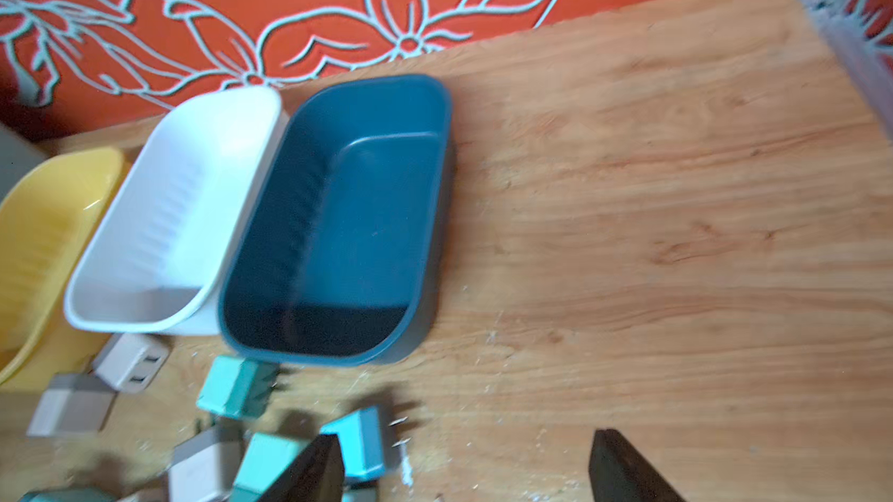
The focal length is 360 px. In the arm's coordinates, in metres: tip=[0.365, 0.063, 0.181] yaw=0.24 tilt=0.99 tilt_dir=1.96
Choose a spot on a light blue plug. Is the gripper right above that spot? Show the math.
Light blue plug: at (240, 380)
Spot straight below the gripper: (523, 457)
Error right in the image ≈ -0.217 m
Error up in the image ≈ 0.049 m
Image right, in the arm's axes = (cos(yaw), sin(yaw)) = (cos(0.24), sin(0.24)) = (0.971, 0.238)
Image up, in the arm's axes = (-sin(yaw), cos(yaw)) = (-0.238, 0.971)
Move = error right × image right + error up × image up = -0.217 × (0.971, 0.238) + 0.049 × (-0.238, 0.971) = (-0.222, -0.004) m
Target = tip + move = (0.365, 0.063) + (-0.222, -0.004) = (0.143, 0.059) m
Distance to move = √((-0.222)² + (-0.004)²) = 0.222 m
Lined up (within 0.02 m)? 0.222 ≥ 0.02, so no
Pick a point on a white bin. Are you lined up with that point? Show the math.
White bin: at (144, 284)
Spot straight below the gripper: (523, 457)
Error right in the image ≈ -0.378 m
Error up in the image ≈ 0.144 m
Image right, in the arm's axes = (cos(yaw), sin(yaw)) = (cos(0.24), sin(0.24)) = (0.971, 0.238)
Image up, in the arm's axes = (-sin(yaw), cos(yaw)) = (-0.238, 0.971)
Move = error right × image right + error up × image up = -0.378 × (0.971, 0.238) + 0.144 × (-0.238, 0.971) = (-0.401, 0.050) m
Target = tip + move = (0.365, 0.063) + (-0.401, 0.050) = (-0.036, 0.113) m
Distance to move = √((-0.401)² + 0.050²) = 0.404 m
Lined up (within 0.02 m)? 0.404 ≥ 0.02, so no
